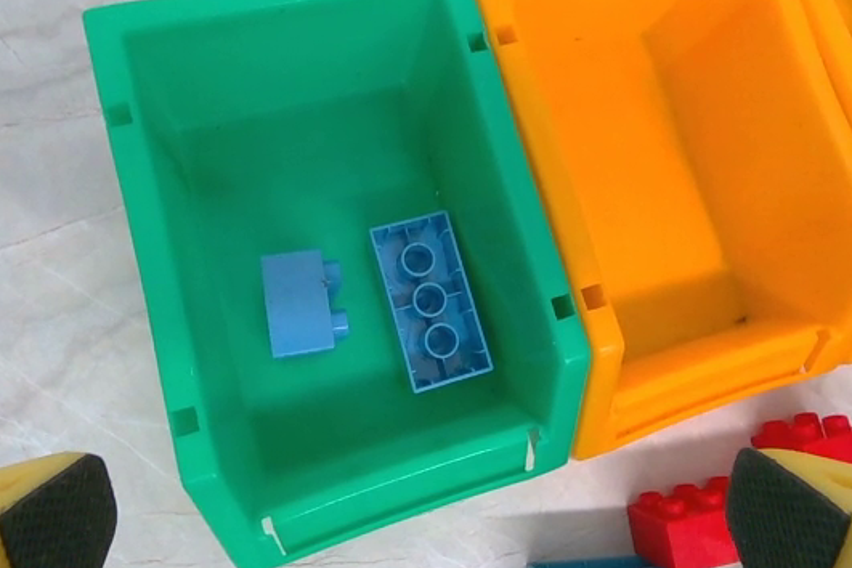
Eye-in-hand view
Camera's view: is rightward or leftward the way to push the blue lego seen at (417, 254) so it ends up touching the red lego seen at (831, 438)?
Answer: Rightward
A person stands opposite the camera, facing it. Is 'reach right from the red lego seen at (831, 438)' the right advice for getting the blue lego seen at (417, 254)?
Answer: Yes
